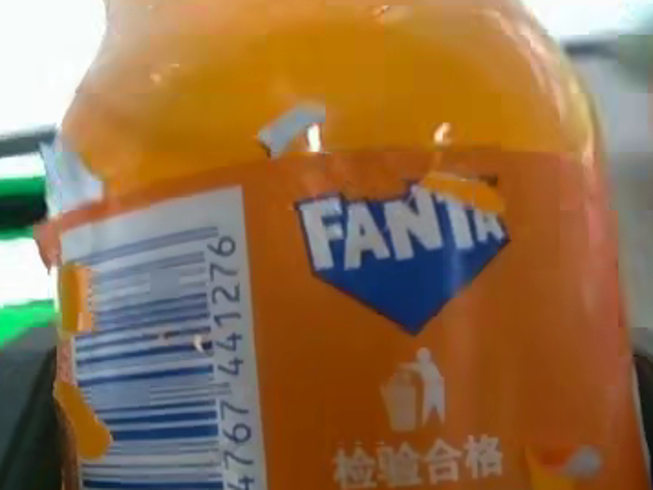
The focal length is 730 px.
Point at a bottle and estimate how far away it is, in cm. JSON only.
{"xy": [359, 481], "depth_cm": 5.7}
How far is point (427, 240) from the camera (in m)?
0.059
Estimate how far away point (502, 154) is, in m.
0.062
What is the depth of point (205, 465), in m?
0.060
